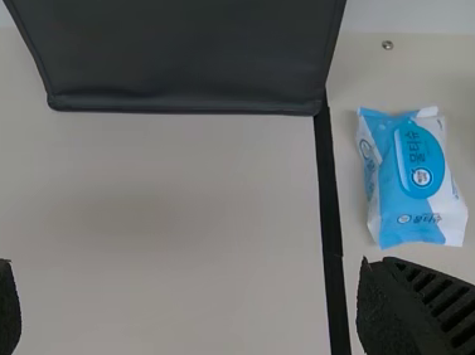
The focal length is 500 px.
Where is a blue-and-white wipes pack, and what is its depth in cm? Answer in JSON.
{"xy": [417, 204], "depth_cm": 44.1}
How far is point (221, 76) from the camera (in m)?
0.494
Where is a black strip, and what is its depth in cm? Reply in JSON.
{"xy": [325, 156], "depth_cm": 51.6}
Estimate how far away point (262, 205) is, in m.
0.490
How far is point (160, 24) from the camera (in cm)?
43.2
